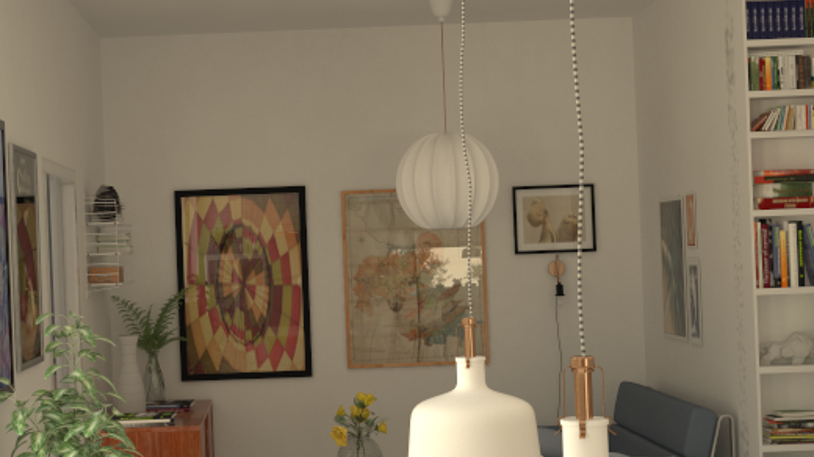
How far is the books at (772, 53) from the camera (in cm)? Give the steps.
Edge pixels: (748, 53), (804, 52)
Physical size ≈ 26.2 cm
Size in the image = √((804 - 748)² + (53 - 52)²) = 56 px
Focal length ≈ 1390 px
Distance = focal length × physical size / size in the image = 1390 × 26.2 / 56 = 650.3 cm
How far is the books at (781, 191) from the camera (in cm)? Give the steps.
Edge pixels: (756, 189), (812, 189)
Physical size ≈ 25.8 cm
Size in the image = 812 - 756 = 56 px
Distance = focal length × physical size / size in the image = 1390 × 25.8 / 56 = 640.4 cm
